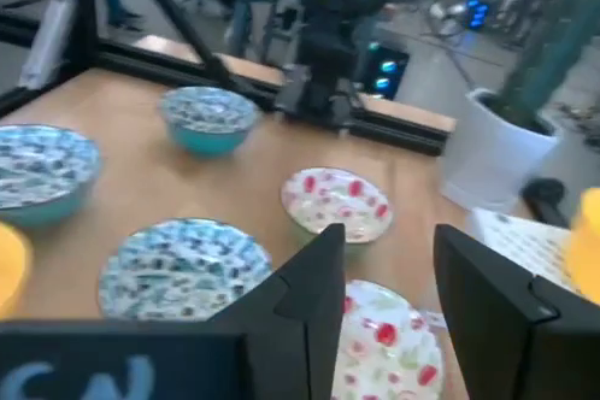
<question>Quick one: is the mini bowl at pixel <209, 115> under 30 centimeters wide?
A) No
B) Yes</question>
<answer>B</answer>
<question>Which one's nearer, the cream floral bowl at pixel <390, 358> or the mini bowl at pixel <209, 115>?
A) the mini bowl
B) the cream floral bowl</question>
<answer>B</answer>
<question>what is distance between the mini bowl at pixel <209, 115> and the cream floral bowl at pixel <390, 358>
A) 41.3 centimeters
B) 6.1 centimeters
C) 21.8 centimeters
D) 11.6 centimeters</question>
<answer>A</answer>
